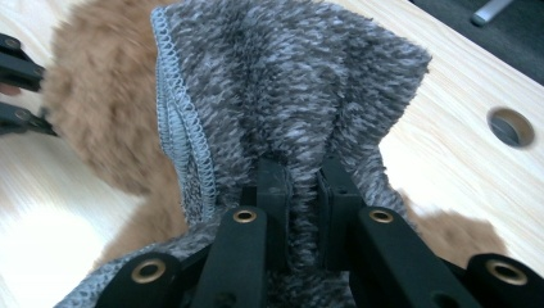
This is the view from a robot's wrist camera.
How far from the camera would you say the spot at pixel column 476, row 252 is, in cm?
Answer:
23.1 centimeters, roughly.
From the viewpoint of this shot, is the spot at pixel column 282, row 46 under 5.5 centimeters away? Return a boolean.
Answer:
False
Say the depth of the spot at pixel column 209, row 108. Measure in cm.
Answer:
Close to 9.6 centimeters.
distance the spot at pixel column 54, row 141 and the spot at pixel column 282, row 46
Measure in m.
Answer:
approx 0.240 meters
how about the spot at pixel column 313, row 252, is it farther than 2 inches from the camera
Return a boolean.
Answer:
True
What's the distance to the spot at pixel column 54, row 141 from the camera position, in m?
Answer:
Depth: 0.237 meters.
